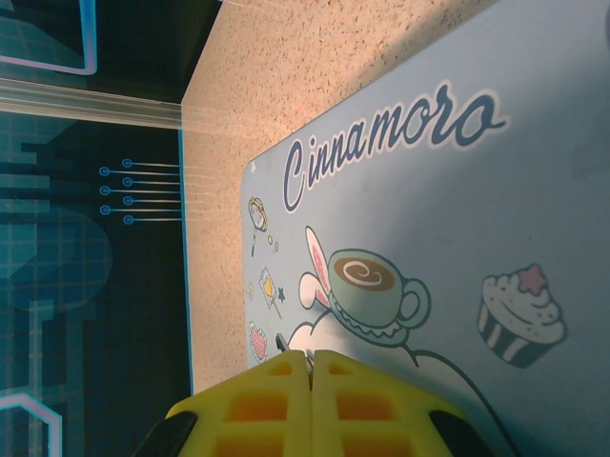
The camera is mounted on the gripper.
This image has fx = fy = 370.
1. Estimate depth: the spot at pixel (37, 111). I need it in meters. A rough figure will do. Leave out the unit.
0.64
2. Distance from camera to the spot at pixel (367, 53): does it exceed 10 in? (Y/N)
N
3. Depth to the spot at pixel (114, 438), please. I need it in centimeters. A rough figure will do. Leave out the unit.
64
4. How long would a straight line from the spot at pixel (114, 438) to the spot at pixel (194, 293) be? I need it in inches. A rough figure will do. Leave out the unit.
12
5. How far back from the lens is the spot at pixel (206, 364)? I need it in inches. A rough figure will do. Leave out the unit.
22
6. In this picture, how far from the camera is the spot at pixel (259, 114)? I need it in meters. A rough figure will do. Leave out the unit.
0.35
